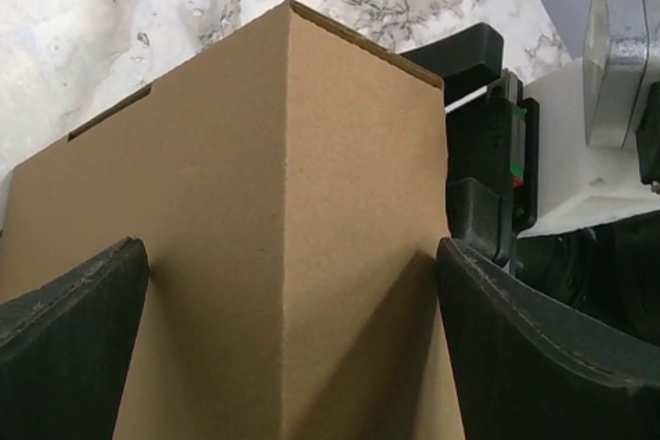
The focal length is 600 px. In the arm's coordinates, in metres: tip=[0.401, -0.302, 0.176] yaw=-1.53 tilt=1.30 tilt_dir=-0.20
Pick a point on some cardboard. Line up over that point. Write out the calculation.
Cardboard: at (266, 165)
Going straight down, the gripper lands at: (67, 310)
Gap right in the picture ≈ -0.021 m (as if seen from straight overhead; perspective puts the point's pixel right of the landing spot)
Gap up in the picture ≈ 0.013 m
Picture right, in the arm's axes = (cos(yaw), sin(yaw)) = (cos(-1.53), sin(-1.53)) = (0.041, -0.999)
Picture up, in the arm's axes = (-sin(yaw), cos(yaw)) = (0.999, 0.041)
Move = gap right × picture right + gap up × picture up = -0.021 × (0.041, -0.999) + 0.013 × (0.999, 0.041) = (0.012, 0.022) m
Target = tip + move = (0.401, -0.302) + (0.012, 0.022) = (0.413, -0.280) m
Length of the move = √(0.012² + 0.022²) = 0.025 m
Already lined up (within 0.02 m)? 0.025 ≥ 0.02, so no
